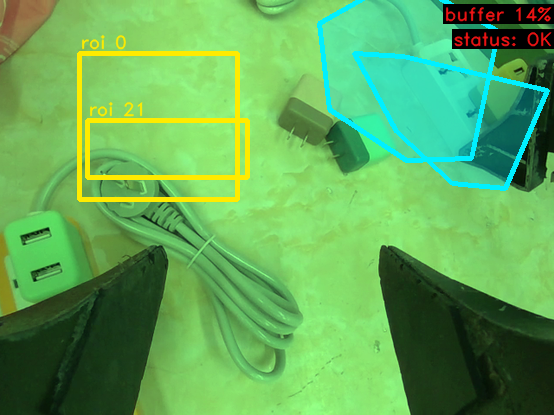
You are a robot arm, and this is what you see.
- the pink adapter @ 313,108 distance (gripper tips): 18.7 cm.
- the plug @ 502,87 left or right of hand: Right.
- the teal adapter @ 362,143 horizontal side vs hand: Right.
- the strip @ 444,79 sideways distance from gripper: Right: 16.5 cm.
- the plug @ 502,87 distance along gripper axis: 20.9 cm.
